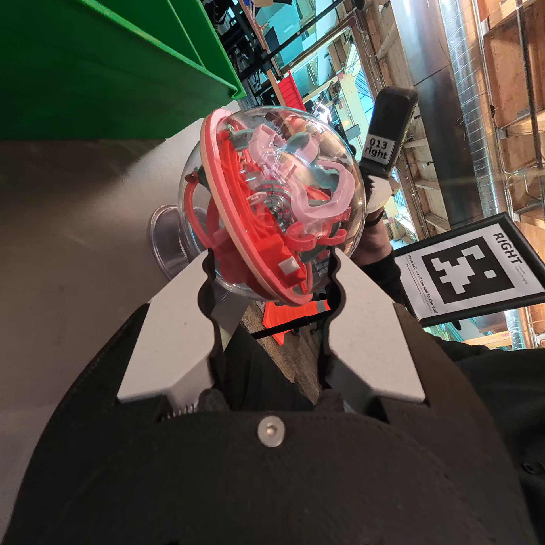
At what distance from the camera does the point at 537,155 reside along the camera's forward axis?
255.4cm

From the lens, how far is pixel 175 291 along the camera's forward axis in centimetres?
9.6

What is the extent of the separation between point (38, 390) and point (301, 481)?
0.13 metres

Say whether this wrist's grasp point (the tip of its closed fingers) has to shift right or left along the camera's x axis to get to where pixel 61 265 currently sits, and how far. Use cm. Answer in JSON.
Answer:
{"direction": "left", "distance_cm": 11.9}

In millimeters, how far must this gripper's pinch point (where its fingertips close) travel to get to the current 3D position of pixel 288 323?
716

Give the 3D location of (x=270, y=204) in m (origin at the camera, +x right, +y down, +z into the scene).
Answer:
(-0.001, -0.040, 0.133)

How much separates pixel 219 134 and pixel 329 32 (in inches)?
258.97

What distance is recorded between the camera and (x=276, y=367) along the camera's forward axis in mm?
394

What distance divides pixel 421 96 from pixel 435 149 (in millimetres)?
779

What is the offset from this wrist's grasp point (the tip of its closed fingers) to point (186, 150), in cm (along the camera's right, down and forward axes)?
(-11.2, -14.4, 14.8)

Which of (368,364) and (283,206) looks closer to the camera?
(368,364)

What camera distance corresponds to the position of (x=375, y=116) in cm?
27.9

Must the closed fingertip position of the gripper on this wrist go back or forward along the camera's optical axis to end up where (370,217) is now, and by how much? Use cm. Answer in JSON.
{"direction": "forward", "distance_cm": 12.7}

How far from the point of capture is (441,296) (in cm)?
63.1

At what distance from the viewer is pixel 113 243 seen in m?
0.16

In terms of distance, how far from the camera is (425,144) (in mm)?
4691

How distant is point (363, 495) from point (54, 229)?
181 millimetres

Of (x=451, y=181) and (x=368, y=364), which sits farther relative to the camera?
(x=451, y=181)

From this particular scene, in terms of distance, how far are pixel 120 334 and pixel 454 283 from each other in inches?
30.52

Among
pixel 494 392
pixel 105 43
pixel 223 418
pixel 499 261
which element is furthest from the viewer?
pixel 499 261

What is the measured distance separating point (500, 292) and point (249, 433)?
0.78 m

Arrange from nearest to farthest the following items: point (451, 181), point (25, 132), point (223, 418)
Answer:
point (223, 418)
point (25, 132)
point (451, 181)

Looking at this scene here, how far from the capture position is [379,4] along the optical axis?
4066mm

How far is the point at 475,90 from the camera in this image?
2734 mm

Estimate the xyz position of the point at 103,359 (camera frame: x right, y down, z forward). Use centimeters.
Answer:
(-5.1, 2.6, 6.8)

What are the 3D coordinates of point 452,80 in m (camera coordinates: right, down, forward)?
(2.403, -2.570, 3.056)

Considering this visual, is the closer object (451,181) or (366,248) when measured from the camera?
(366,248)
